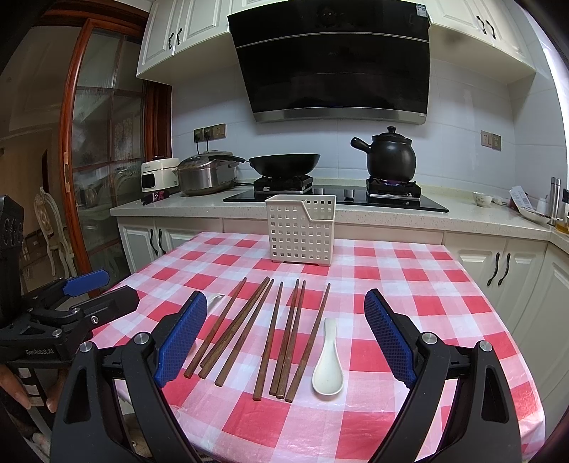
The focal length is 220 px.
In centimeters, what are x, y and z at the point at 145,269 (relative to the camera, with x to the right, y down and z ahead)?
(-36.2, 8.9, 48.0)

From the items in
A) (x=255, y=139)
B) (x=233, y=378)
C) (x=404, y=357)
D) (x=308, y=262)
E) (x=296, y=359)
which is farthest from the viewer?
(x=255, y=139)

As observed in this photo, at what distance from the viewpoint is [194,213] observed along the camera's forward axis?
0.751m

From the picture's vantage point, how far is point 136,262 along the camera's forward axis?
103.2 cm

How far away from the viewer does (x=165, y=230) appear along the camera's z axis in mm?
860

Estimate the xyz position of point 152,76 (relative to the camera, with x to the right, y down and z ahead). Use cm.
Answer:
(-86.9, -103.4, 94.8)

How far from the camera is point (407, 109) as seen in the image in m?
0.810

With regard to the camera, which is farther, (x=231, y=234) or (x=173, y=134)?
(x=173, y=134)

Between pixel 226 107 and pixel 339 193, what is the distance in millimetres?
926

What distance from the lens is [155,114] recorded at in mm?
1228

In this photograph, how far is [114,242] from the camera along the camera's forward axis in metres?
1.167

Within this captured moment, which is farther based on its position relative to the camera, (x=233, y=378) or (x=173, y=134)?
(x=173, y=134)

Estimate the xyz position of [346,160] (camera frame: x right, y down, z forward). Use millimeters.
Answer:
(326, -403, 1097)

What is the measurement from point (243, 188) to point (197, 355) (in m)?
0.984

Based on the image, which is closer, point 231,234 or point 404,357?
point 404,357

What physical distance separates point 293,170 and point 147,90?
135.0 cm

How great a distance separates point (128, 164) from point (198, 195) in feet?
2.458

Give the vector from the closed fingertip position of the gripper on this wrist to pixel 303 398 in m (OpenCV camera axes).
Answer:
(0.018, 0.138, 0.060)

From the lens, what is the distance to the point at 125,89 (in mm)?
945

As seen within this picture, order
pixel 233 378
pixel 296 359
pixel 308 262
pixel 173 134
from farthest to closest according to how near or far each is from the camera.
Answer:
pixel 173 134 → pixel 308 262 → pixel 296 359 → pixel 233 378

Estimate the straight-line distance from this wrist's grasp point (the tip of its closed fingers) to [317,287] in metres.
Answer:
0.289

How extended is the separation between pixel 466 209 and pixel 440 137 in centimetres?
53.3

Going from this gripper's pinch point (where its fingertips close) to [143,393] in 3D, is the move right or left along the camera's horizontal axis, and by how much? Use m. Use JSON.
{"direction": "left", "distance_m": 0.046}

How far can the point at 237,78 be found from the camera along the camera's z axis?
108.8 cm

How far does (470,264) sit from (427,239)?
0.698 feet

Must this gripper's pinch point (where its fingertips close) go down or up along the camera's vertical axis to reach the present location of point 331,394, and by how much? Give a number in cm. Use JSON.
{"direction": "down", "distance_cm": 12.2}

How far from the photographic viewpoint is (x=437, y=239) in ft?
1.817
